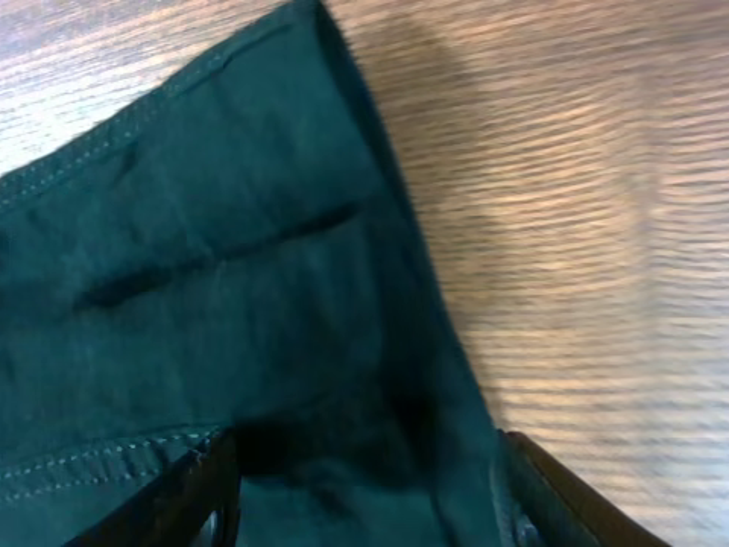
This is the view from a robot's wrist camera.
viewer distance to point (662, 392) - 4.4 inches
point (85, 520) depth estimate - 6.5 inches
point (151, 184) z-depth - 5.8 inches
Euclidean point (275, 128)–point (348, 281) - 1.8 inches
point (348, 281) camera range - 5.1 inches
